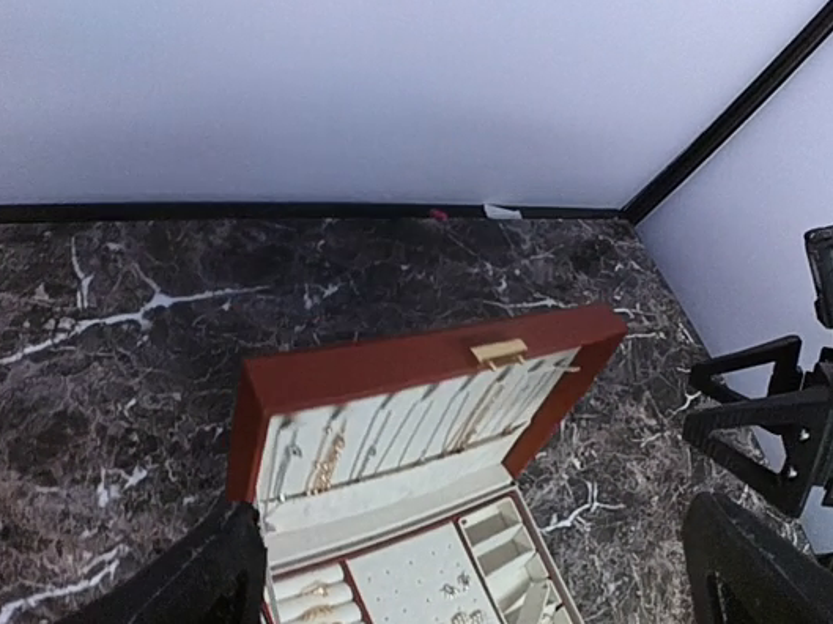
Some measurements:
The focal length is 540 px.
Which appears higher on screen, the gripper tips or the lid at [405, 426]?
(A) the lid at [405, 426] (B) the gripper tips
(A) the lid at [405, 426]
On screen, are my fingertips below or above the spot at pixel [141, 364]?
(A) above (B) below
(B) below
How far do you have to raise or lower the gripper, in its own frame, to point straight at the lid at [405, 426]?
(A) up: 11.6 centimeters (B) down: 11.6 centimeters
(B) down: 11.6 centimeters
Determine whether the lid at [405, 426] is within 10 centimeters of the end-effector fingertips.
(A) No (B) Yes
(A) No
